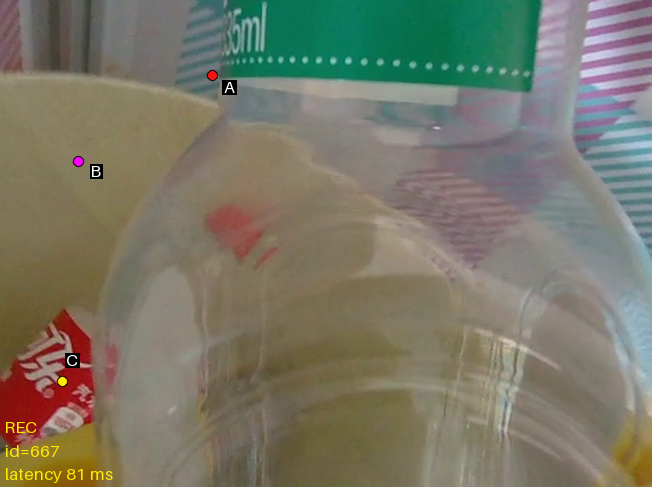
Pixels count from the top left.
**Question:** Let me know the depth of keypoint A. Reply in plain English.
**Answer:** Keypoint A lies at roughly 38.3 cm from the camera.

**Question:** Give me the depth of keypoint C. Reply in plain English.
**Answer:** The camera depth at keypoint C is 21.3 cm.

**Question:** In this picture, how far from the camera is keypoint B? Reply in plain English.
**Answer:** From the lens, keypoint B is about 23.4 cm away.

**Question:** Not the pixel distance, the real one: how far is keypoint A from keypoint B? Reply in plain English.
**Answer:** A string stretched from keypoint A to keypoint B would measure 17.3 cm.

